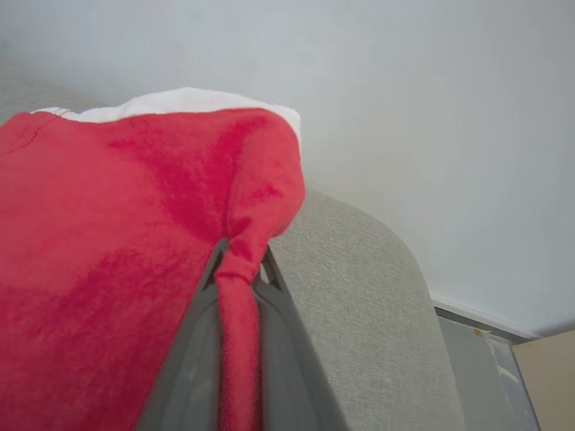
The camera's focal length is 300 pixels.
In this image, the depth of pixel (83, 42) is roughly 30.1 centimeters.
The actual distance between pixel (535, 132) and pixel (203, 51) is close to 43.6 centimeters.
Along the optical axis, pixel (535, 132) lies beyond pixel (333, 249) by 14.2 centimeters.
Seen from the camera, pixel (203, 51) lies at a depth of 31.9 centimeters.
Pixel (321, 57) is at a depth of 33.1 centimeters.
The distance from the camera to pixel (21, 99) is 18.5 centimeters.
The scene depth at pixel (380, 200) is 51.0 centimeters.
